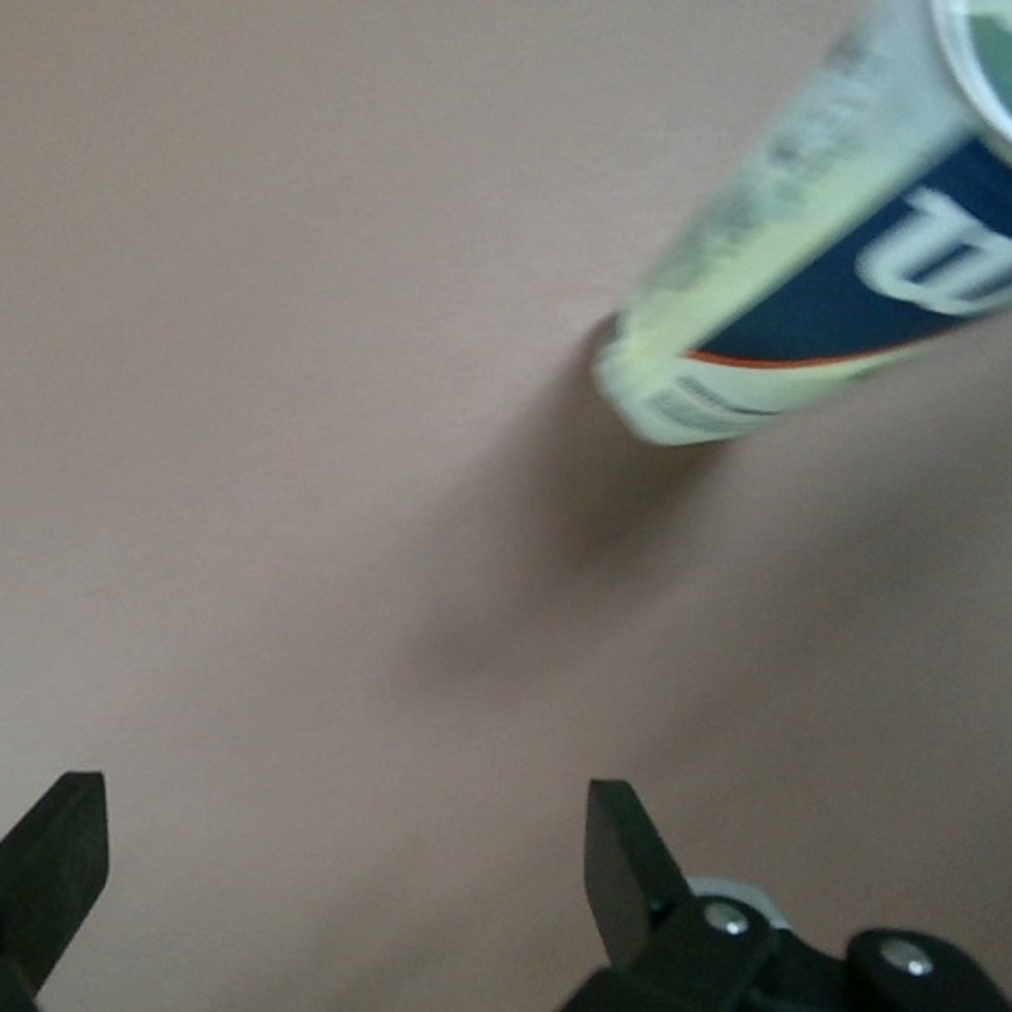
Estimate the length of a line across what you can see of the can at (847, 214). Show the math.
Actual size: about 6.6 cm
Edges: (760, 143), (973, 318)
Size in pixels = sqrt((973 - 760)^2 + (318 - 143)^2) = 276 px
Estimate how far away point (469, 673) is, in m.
0.317
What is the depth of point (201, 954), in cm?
30.0
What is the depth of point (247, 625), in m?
0.314
